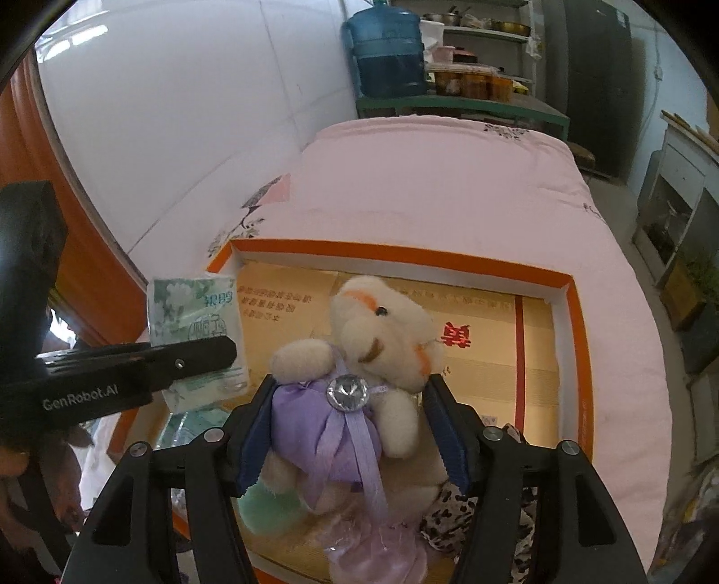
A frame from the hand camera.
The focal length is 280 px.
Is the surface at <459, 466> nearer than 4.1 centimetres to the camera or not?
No.
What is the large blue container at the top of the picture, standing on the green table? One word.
Jug
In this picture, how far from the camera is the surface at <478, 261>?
Approx. 18.0 centimetres.
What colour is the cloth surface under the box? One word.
Pink
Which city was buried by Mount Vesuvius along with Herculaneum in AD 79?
Pompeii was buried along with Herculaneum when Mount Vesuvius erupted in AD 79.
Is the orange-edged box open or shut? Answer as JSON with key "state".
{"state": "open"}
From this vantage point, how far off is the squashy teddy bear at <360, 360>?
Approx. 9.9 centimetres.
